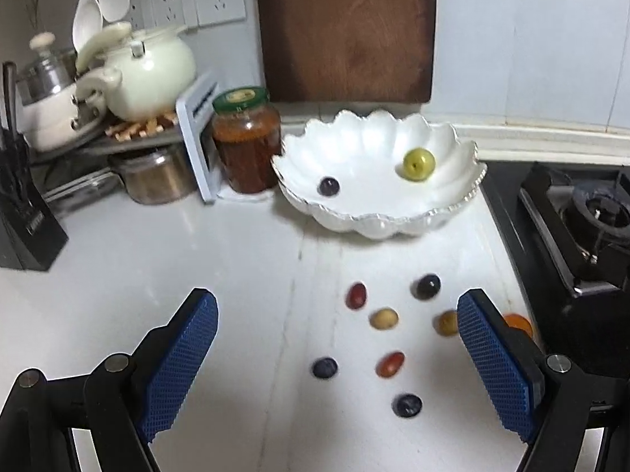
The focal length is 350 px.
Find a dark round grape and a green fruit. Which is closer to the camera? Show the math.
Dark round grape: at (327, 367), depth ≈ 28.2 cm
Green fruit: at (418, 165), depth ≈ 48.7 cm
Depths: 28.2 < 48.7
Closer: dark round grape
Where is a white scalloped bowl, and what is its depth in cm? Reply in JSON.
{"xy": [355, 150], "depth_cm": 56.9}
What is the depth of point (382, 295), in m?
0.36
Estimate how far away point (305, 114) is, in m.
0.60
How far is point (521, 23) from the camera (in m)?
0.47
